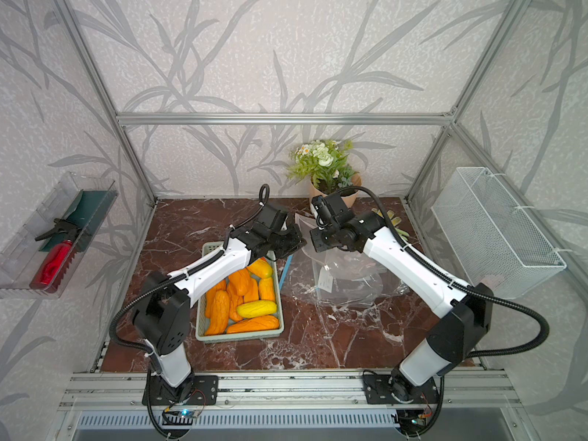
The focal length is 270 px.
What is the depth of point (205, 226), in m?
1.129
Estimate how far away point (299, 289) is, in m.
0.951
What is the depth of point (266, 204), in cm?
66.4
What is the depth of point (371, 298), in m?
0.881
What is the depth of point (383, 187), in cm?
124.5
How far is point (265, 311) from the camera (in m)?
0.826
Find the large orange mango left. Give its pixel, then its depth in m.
(220, 312), 0.809 m
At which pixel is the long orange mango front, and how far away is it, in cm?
(257, 323), 82.0 cm
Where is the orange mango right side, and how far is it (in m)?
(266, 284), 0.907 m
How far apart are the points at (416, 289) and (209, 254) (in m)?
0.400
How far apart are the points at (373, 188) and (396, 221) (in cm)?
19.5
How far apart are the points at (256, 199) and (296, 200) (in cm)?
18.2
